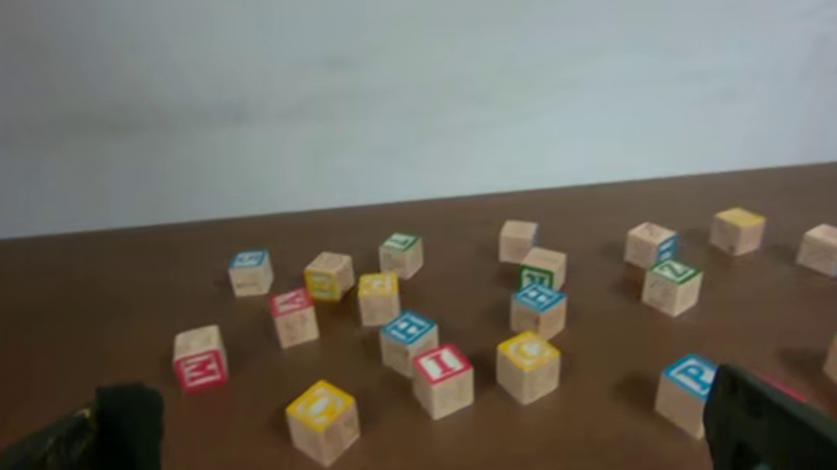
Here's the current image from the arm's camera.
the wooden cube located at (322, 412) measured width: 4.8 cm
the wooden cube located at (322, 412) depth value: 30.6 cm
